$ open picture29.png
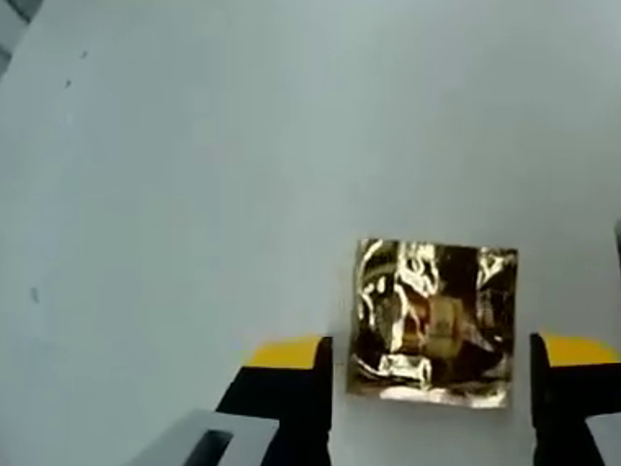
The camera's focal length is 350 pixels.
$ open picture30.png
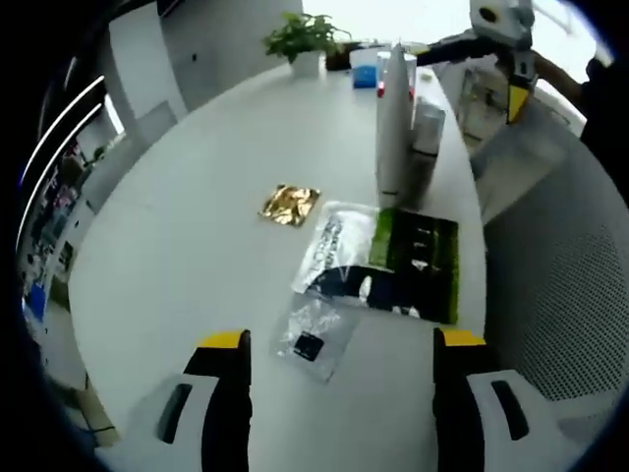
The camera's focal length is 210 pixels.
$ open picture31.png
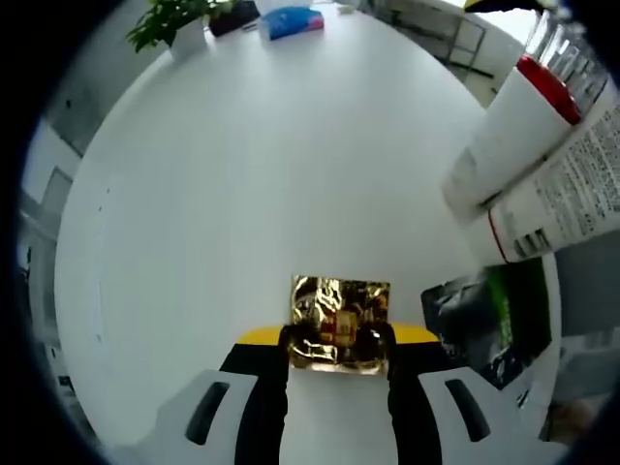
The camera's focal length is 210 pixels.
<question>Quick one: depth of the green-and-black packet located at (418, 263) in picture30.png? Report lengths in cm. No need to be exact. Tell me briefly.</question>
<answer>About 19 cm from the camera.</answer>
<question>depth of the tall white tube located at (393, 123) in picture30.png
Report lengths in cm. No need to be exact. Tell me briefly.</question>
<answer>It's roughly 14 cm from the lens.</answer>
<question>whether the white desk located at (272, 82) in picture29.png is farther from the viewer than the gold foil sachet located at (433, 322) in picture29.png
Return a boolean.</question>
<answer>true</answer>
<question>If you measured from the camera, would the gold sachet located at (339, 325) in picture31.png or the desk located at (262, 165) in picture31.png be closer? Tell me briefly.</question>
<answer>The gold sachet sits closer.</answer>
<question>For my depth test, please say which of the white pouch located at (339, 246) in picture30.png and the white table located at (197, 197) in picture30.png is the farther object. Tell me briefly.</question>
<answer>The white table is farther.</answer>
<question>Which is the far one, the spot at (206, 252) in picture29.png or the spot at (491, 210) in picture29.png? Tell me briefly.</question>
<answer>The spot at (206, 252) in picture29.png is the farther one.</answer>
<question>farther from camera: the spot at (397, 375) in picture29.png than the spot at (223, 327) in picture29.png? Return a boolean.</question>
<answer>false</answer>
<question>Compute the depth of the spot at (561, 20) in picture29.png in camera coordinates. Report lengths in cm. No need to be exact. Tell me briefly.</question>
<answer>Around 12 cm.</answer>
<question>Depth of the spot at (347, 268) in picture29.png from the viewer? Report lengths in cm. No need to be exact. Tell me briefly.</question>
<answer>Its depth is about 14 cm.</answer>
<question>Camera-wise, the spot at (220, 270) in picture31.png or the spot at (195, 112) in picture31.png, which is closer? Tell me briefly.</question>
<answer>The spot at (220, 270) in picture31.png, it seems.</answer>
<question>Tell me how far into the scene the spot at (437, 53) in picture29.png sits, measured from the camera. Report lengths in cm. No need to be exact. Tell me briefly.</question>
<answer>It's about 14 cm away.</answer>
